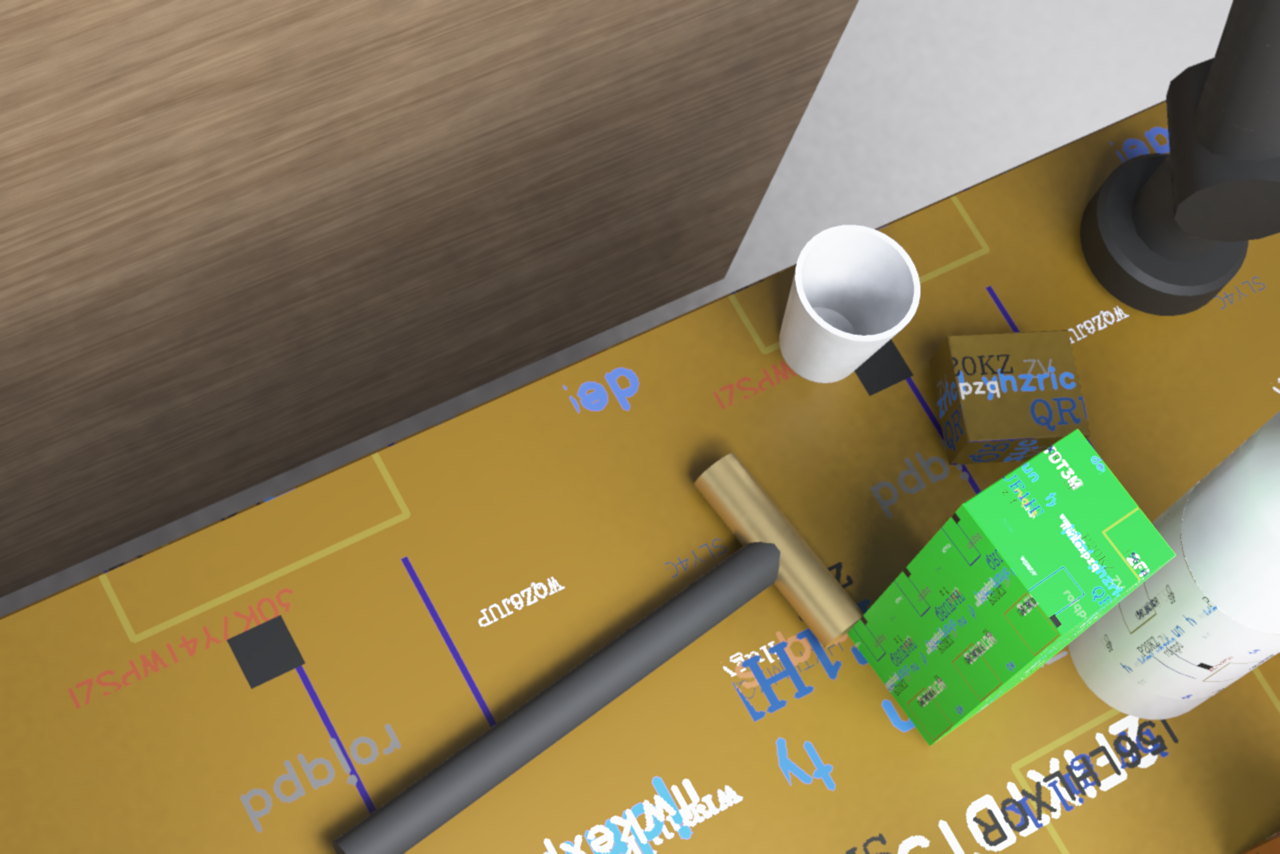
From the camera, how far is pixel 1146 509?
1.240 metres

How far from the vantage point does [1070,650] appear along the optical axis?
119.8cm

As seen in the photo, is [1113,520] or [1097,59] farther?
[1097,59]

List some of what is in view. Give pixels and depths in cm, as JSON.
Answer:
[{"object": "box", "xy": [1008, 585], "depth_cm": 100.3}, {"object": "cup", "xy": [847, 298], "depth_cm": 123.4}]

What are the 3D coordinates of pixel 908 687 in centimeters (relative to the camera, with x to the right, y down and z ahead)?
(13.7, 13.3, 114.9)

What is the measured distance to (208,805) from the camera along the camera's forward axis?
3.566 ft

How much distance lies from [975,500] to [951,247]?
0.312m

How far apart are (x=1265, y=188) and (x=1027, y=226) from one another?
168mm

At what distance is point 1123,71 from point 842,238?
128.7cm

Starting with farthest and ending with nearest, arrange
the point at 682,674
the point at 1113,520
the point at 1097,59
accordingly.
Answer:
the point at 1097,59 → the point at 682,674 → the point at 1113,520

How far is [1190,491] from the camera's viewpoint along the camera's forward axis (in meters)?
1.078

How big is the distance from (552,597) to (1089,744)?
0.293 meters

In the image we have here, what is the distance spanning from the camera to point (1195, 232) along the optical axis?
120.7 centimetres

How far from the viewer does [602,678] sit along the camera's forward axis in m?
1.120

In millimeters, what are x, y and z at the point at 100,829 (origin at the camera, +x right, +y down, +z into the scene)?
(-258, 192, 1073)

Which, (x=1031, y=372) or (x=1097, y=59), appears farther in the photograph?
(x=1097, y=59)

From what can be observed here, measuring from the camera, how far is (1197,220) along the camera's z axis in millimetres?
1195

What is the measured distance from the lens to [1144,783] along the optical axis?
1.178m
